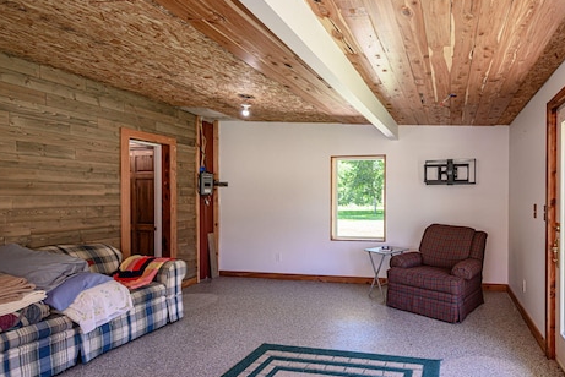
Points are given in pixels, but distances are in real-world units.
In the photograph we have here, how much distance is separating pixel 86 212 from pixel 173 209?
1340 millimetres

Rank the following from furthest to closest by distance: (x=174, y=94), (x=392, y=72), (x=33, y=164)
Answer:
(x=174, y=94) → (x=33, y=164) → (x=392, y=72)

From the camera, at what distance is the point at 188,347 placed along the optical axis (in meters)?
3.60

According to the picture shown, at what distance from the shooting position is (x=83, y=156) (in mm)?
4205

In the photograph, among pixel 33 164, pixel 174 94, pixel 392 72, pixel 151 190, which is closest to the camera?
pixel 392 72

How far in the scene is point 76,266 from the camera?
347cm

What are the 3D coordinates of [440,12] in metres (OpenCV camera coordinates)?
(0.77, -0.86, 1.94)

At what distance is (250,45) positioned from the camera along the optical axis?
258cm

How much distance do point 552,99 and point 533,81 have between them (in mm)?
311

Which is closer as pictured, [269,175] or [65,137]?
[65,137]

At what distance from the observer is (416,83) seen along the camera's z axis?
3.28m

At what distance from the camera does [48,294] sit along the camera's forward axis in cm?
319

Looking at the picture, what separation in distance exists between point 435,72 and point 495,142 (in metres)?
2.82

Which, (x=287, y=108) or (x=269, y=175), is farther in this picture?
(x=269, y=175)

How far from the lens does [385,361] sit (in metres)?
3.15

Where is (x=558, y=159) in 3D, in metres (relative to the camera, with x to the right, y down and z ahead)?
(2.05, -0.21, 2.91)

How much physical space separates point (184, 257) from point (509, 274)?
4208 millimetres

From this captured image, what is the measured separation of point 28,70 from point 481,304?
497 centimetres

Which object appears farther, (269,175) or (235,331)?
(269,175)

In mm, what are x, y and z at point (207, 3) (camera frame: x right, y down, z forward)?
(-357, -902, 2041)

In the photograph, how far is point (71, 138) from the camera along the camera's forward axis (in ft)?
13.4

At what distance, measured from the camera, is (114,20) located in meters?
2.58

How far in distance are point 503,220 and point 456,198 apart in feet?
2.11
